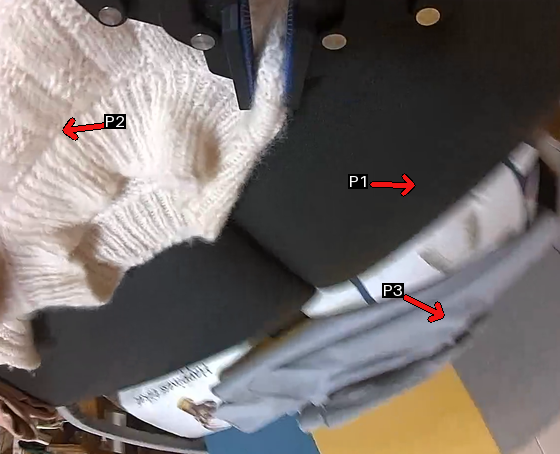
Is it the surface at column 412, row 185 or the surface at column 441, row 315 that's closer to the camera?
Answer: The surface at column 412, row 185.
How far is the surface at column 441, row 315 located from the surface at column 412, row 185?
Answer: ~37.8cm.
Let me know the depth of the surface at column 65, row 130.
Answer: ~10.0cm.
